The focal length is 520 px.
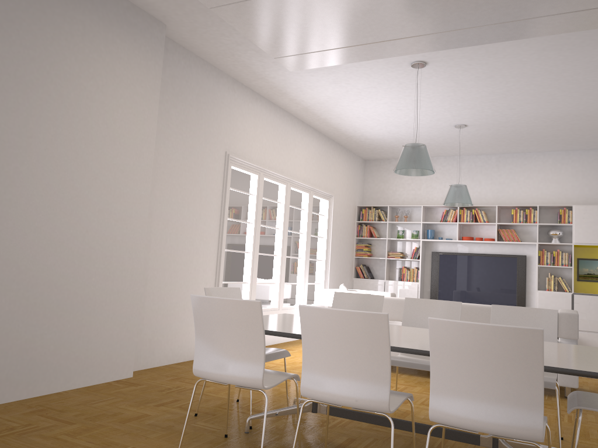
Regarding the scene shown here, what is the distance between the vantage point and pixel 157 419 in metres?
3.64

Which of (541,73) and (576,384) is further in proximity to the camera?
(541,73)

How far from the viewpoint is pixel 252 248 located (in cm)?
708

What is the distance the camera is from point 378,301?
455 centimetres

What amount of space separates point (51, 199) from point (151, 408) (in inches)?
71.2

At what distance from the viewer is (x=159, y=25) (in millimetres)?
5184

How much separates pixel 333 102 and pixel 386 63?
158 cm

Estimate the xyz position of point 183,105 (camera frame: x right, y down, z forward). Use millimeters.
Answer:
(-1290, -1208, 5791)

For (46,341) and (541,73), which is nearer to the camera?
(46,341)

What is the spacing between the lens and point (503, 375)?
220cm

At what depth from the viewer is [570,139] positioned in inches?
333

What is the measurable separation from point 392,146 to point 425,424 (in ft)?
22.8

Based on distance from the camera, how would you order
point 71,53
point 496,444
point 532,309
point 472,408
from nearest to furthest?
1. point 472,408
2. point 496,444
3. point 532,309
4. point 71,53

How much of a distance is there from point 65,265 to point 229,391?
1.86m

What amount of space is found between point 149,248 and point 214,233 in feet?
3.65

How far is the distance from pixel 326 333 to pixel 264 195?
4.97 metres

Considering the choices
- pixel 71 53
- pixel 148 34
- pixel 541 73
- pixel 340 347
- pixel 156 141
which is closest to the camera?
pixel 340 347

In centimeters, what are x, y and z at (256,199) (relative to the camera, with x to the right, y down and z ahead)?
(-59, -19, 716)

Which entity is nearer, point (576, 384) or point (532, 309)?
point (532, 309)

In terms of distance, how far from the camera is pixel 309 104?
7.52m

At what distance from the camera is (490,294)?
30.5ft

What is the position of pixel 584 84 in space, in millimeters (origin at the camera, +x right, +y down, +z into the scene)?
(3383, -1527, 6128)

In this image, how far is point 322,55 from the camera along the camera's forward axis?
536cm
